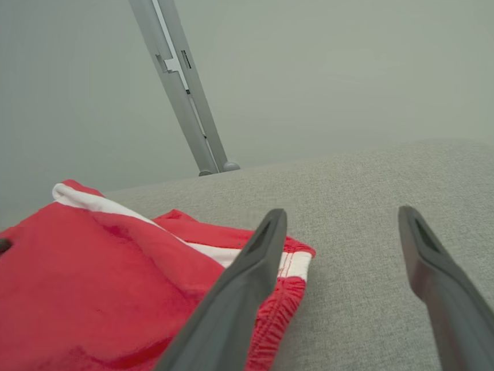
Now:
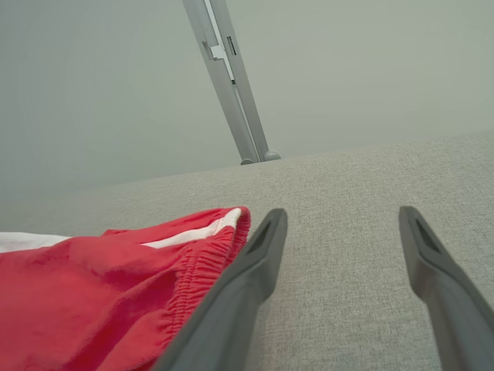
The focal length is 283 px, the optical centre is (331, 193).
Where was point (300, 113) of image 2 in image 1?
[258, 124]
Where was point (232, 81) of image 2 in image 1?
[187, 91]
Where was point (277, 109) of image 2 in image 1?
[234, 120]
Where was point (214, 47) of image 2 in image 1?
[168, 61]
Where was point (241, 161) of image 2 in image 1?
[199, 172]
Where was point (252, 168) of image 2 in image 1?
[204, 179]
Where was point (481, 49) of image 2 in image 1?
[425, 65]
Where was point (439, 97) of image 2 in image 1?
[390, 109]
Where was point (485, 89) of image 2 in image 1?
[431, 101]
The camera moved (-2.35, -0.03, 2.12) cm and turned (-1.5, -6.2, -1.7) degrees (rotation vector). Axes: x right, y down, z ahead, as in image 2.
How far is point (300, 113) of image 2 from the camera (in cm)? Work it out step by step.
In image 1: (258, 124)
Lens distortion: small
Without the rotation = (258, 124) rotated by (1.5, 6.2, 1.7) degrees = (292, 116)
Shift in x = 292 - 300 = -8 px, too small to triangulate
Estimated depth: about 65.7 cm
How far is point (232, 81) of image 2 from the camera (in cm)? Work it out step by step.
In image 1: (187, 91)
Lens distortion: small
Without the rotation = (187, 91) rotated by (1.5, 6.2, 1.7) degrees = (226, 84)
Shift in x = 226 - 232 = -6 px, too small to triangulate
Estimated depth: about 61.2 cm
